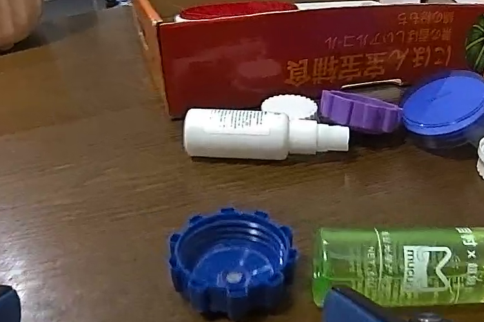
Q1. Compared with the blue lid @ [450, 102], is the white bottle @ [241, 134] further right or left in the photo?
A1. left

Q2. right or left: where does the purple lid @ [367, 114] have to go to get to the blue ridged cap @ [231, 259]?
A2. left

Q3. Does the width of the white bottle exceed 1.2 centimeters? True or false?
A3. true

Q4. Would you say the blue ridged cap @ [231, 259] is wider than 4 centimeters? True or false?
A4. true

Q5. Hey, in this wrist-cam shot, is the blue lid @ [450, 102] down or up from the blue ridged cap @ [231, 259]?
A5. up

